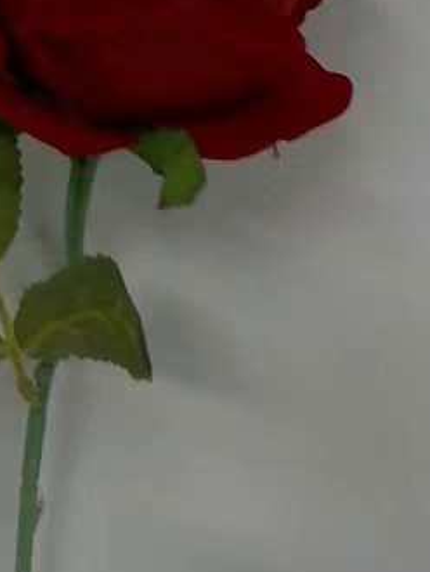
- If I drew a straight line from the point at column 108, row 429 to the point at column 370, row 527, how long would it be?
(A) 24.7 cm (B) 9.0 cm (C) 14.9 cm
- B
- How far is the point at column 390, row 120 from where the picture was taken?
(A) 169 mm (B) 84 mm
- A
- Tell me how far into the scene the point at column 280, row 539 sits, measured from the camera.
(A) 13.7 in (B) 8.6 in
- B
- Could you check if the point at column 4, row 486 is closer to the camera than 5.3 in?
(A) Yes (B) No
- B
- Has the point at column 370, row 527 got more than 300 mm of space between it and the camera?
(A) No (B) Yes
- A
